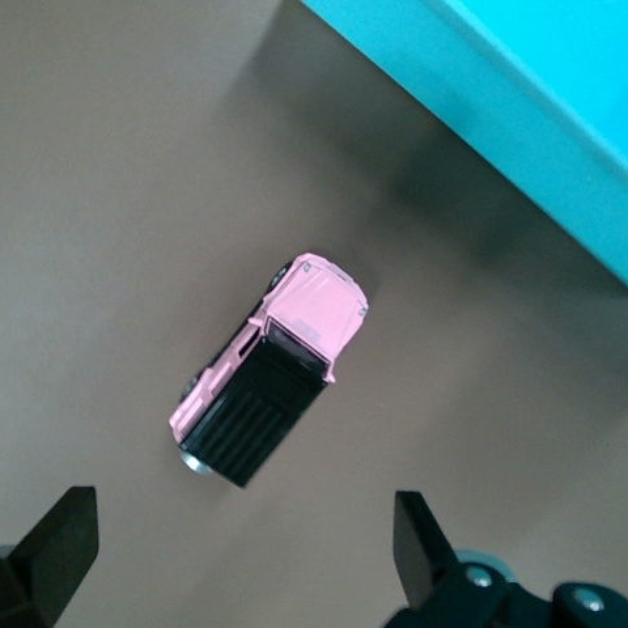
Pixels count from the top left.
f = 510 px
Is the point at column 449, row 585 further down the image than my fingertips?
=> yes
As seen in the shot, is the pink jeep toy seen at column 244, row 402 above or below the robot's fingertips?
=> above
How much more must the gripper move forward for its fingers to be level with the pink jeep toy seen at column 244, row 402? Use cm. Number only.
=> 9.5
